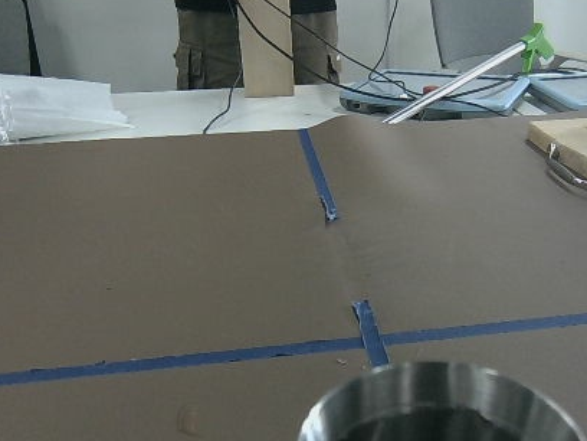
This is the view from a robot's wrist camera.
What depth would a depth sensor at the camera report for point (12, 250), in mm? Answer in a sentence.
Point (12, 250) sits about 470mm away.

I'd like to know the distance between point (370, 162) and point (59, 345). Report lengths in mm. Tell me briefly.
Just about 329mm.

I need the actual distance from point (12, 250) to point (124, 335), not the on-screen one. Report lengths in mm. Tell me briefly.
151mm

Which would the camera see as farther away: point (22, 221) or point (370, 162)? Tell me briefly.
Probably point (370, 162).

